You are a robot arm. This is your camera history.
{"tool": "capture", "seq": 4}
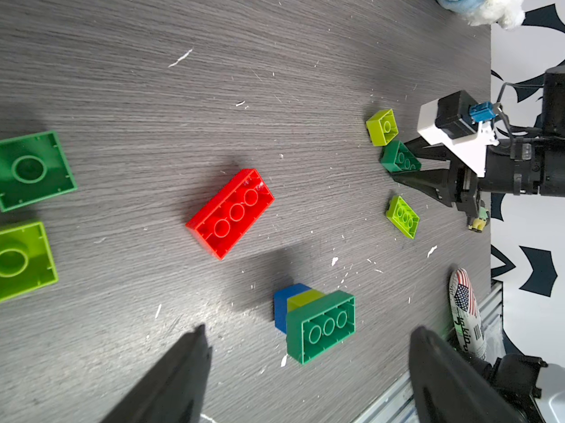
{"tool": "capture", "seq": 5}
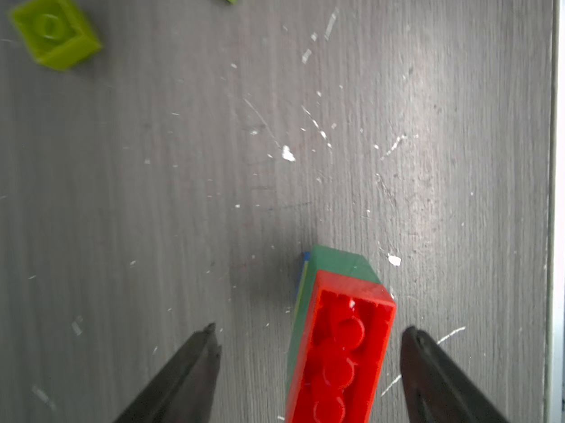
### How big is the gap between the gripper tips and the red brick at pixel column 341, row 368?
around 31 mm

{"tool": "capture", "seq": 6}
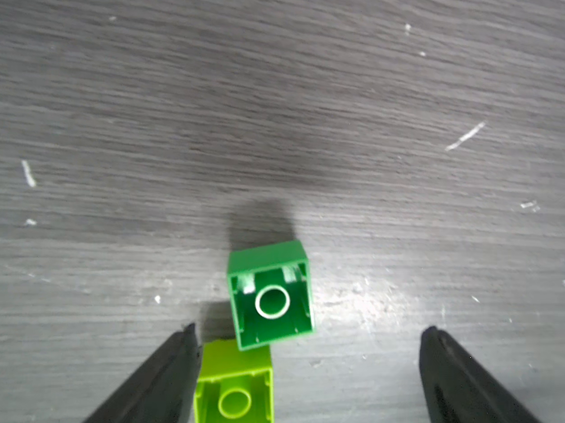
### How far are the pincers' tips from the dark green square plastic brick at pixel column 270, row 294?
around 34 mm

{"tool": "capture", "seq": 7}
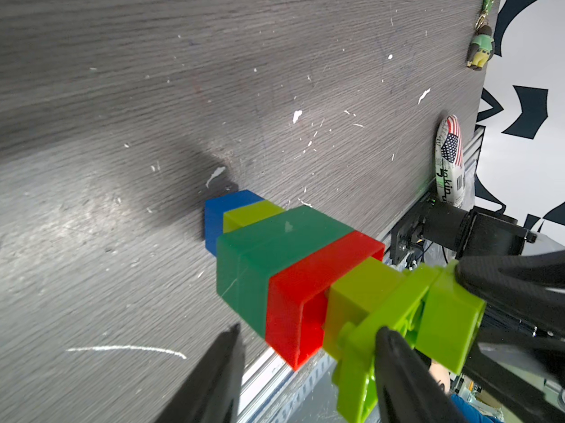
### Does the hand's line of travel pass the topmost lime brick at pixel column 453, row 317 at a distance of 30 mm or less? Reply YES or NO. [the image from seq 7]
NO

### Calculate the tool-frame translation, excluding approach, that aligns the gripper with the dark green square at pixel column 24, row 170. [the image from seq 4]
left by 143 mm; up by 22 mm

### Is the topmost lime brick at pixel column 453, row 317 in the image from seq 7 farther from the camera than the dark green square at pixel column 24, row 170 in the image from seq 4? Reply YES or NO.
NO

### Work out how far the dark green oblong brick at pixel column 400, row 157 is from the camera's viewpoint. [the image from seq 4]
around 384 mm

